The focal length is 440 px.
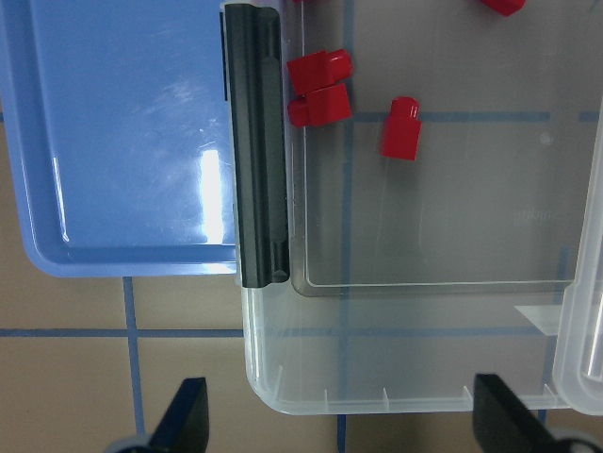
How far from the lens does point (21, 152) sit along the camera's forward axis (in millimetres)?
422

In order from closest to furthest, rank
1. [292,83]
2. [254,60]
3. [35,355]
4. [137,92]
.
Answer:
[254,60], [292,83], [137,92], [35,355]

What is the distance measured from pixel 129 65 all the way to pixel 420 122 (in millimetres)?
287

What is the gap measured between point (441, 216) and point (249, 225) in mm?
255

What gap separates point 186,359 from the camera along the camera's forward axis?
1.647 ft

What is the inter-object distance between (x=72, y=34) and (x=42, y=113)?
8.3 centimetres

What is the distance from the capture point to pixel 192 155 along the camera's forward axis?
449mm

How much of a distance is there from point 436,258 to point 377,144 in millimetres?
139

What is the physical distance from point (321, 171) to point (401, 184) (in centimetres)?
8.5

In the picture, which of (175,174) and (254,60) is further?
(175,174)

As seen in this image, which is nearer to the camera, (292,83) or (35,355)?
(292,83)

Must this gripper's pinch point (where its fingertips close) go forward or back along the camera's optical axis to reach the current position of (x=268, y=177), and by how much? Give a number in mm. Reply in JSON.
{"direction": "forward", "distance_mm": 123}

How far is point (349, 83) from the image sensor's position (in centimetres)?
43.3

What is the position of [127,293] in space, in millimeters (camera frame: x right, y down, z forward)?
(-195, 73, 484)

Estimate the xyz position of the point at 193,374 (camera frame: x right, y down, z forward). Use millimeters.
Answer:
(-128, 169, 506)

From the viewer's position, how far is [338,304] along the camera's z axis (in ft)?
1.589

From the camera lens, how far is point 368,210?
1.516 ft

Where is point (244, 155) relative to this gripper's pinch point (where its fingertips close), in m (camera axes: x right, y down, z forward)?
(-0.050, -0.103, 0.115)

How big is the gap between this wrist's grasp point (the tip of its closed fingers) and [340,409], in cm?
17.3

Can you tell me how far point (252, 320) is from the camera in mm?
305

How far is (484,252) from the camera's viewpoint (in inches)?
18.61

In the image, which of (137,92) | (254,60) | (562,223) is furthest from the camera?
(562,223)

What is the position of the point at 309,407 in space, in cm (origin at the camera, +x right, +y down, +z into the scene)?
(0.4, 13.0, 31.7)

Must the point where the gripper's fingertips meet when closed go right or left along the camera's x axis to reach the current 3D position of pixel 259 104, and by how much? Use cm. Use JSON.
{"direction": "left", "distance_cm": 4.0}

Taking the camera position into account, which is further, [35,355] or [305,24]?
[35,355]

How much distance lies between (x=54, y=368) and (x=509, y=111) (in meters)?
0.574

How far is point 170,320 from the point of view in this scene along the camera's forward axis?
491 mm
